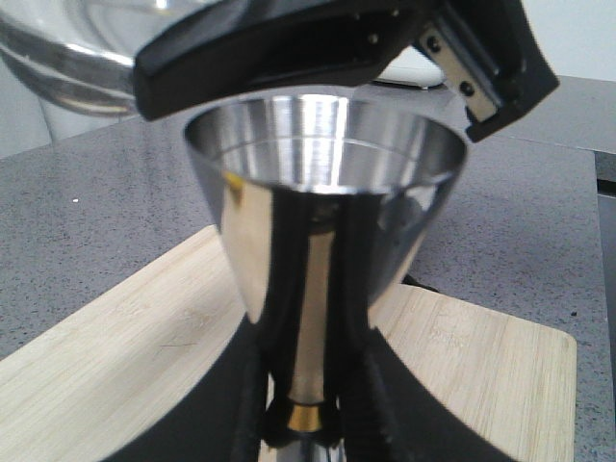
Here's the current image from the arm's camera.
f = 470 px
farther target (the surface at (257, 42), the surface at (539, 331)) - The surface at (539, 331)
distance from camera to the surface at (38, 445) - 21.6 cm
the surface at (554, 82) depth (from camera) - 13.2 cm
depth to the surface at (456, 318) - 30.3 cm
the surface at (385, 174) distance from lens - 11.2 cm
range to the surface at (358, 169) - 11.4 cm
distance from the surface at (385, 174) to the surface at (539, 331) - 23.5 cm
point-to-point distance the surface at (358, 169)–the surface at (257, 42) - 3.7 cm
